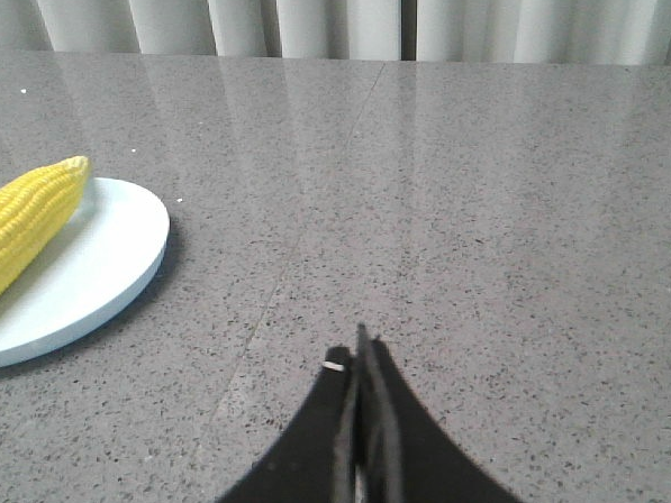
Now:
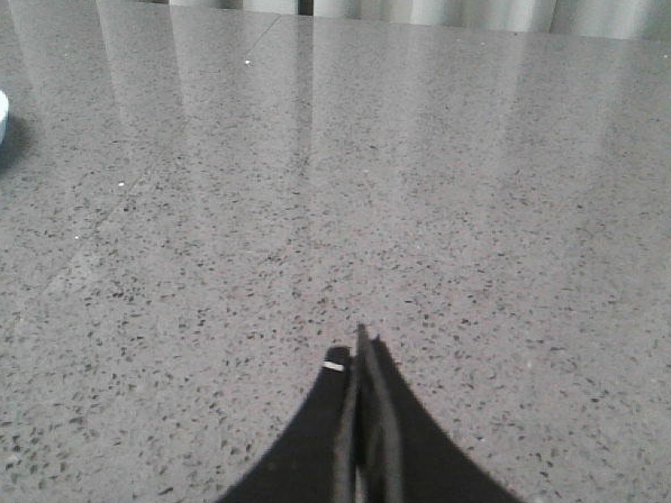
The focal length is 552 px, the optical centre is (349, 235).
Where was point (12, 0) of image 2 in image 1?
[148, 64]
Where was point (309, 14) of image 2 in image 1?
[412, 58]
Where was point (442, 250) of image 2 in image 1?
[546, 376]
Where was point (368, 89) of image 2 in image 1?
[472, 161]
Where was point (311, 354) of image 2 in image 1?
hidden
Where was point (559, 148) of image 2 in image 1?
[668, 238]
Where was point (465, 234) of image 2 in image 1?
[569, 355]
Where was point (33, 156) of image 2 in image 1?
[189, 262]
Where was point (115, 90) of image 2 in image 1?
[246, 177]
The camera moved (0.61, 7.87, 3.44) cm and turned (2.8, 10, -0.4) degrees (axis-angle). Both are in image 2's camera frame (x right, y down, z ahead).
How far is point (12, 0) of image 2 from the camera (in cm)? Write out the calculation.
Same point in image 1: (148, 64)
Lens distortion: small
Corrected for the turn = (148, 64) rotated by (-2.8, -10, 0.4) degrees = (35, 78)
Shift in y = 78 - 0 = 78 px
Pixels from centre = 78 - 235 = -157 px
Depth = (focal length * move down - pixels from centre * move ahead) / shift = (552 * 7.87 - (-157) * 3.44) / 78 = (4344.24 - (-540.08)) / 78 = 4884.32 / 78 = 62.6 cm
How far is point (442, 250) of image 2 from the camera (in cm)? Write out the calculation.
Same point in image 1: (546, 376)
Lens distortion: small
Corrected for the turn = (546, 376) rotated by (-2.8, -10, 0.4) degrees = (444, 399)
Shift in y = 399 - 250 = 149 px
Pixels from centre = 399 - 235 = 164 px
Depth = (focal length * move down - pixels from centre * move ahead) / shift = (552 * 7.87 - 164 * 3.44) / 149 = (4344.24 - 564.16) / 149 = 3780.08 / 149 = 25.4 cm
